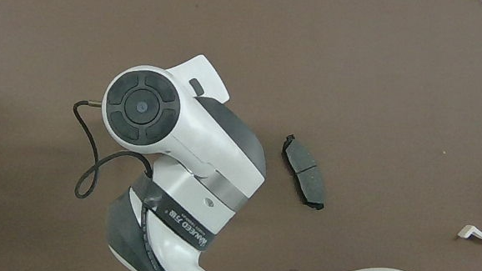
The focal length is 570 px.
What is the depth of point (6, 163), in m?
0.864
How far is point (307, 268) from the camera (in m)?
0.851
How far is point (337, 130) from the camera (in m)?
0.883
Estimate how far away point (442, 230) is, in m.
0.859
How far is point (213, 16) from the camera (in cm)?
89.9
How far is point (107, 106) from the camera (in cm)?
53.2
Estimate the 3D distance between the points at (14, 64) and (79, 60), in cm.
10.1
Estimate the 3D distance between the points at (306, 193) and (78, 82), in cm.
38.8
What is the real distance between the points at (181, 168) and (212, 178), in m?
0.032
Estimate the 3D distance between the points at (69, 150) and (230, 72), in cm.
27.5
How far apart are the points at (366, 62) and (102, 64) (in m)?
0.412
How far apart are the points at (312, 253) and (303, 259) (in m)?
0.017
